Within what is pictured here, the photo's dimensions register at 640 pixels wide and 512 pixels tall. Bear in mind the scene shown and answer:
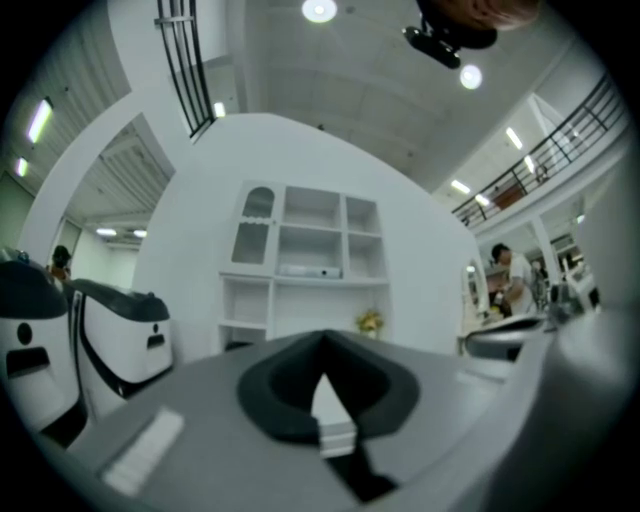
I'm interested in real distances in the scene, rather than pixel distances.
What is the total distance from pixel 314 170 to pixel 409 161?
215.82 inches

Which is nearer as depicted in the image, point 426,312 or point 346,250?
point 346,250

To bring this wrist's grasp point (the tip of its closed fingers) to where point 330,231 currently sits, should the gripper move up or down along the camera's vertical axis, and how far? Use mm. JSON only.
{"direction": "up", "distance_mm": 211}

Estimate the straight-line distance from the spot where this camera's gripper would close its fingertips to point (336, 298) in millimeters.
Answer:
947

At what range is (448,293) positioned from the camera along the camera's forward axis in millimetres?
1278

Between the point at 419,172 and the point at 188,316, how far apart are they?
7093mm

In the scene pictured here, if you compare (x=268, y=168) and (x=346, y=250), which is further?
(x=268, y=168)

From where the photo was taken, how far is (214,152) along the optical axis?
1.253 metres

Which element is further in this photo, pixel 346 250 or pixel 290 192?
pixel 290 192

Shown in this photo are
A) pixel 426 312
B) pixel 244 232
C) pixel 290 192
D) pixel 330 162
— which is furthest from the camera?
pixel 330 162

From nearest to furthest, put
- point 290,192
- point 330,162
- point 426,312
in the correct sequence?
point 290,192 → point 426,312 → point 330,162

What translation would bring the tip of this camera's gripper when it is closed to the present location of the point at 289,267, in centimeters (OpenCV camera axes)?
(-17.9, 0.4, 67.3)

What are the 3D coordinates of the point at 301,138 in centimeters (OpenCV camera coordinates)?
(-25.1, -145.7, 157.0)

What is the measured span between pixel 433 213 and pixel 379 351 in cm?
217.0

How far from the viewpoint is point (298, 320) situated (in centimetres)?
92.3

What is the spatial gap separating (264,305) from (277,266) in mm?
282

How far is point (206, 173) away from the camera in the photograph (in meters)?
1.143

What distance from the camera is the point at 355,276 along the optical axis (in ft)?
3.629

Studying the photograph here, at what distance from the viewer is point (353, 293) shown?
1.059 metres

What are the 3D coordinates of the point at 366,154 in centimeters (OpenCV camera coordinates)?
(58.7, -135.0, 172.4)

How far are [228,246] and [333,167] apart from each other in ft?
4.318

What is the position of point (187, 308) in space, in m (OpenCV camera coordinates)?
(-0.897, 0.347, 0.781)

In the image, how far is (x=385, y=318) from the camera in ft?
2.878

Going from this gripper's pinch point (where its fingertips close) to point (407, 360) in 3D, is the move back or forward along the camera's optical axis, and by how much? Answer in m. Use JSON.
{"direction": "back", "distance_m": 0.051}

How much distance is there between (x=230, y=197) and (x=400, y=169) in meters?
6.073

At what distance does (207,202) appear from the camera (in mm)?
1049

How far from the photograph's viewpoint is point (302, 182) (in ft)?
4.265
